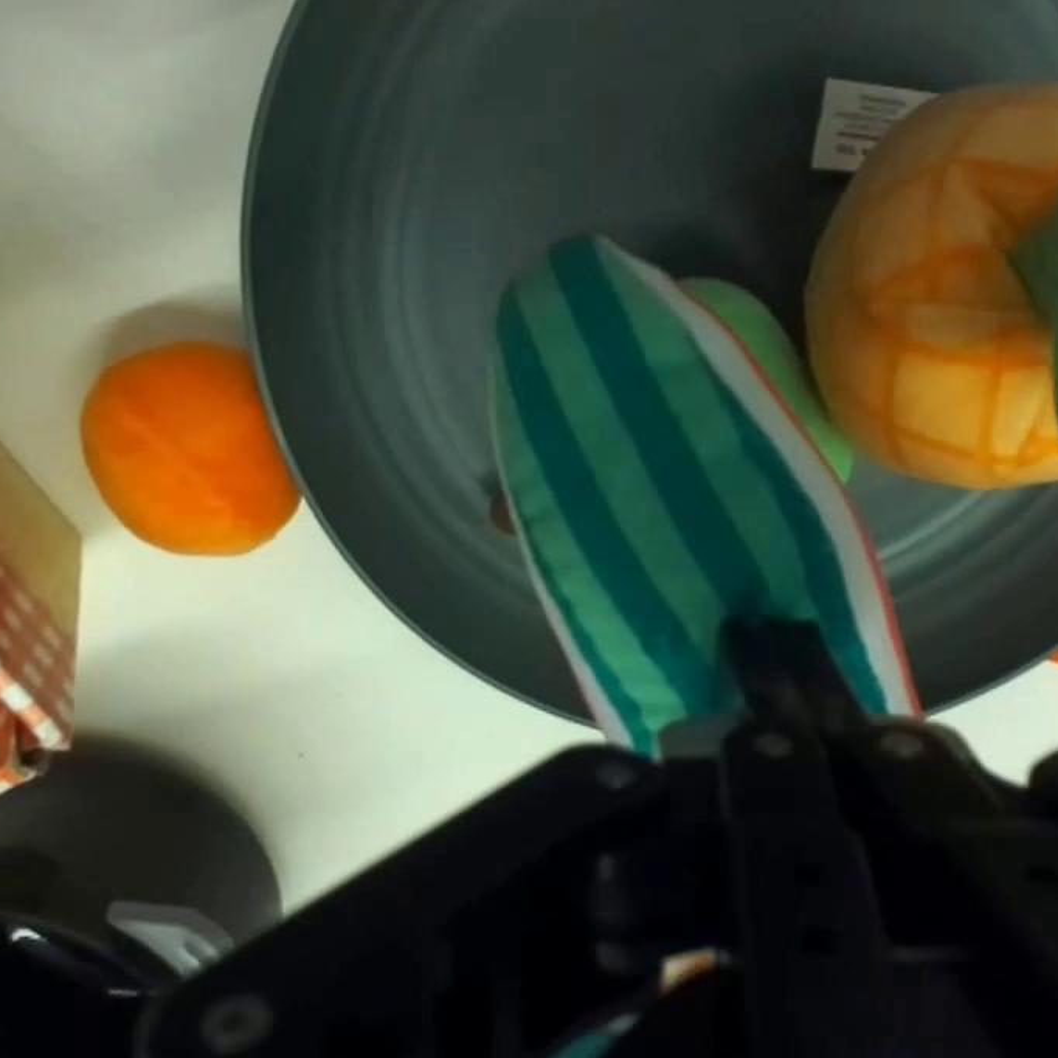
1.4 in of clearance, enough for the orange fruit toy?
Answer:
No
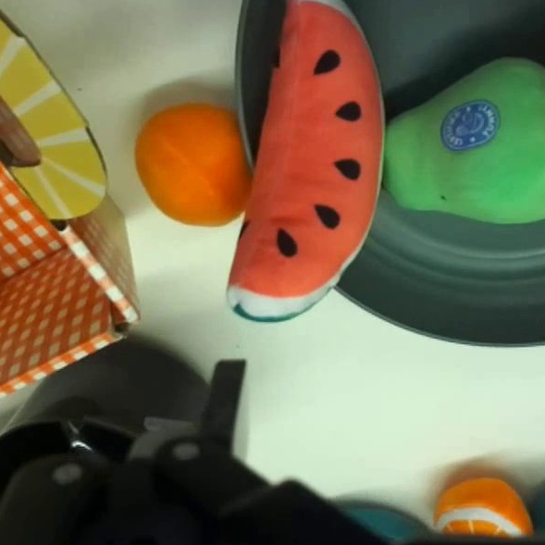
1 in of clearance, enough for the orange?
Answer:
No
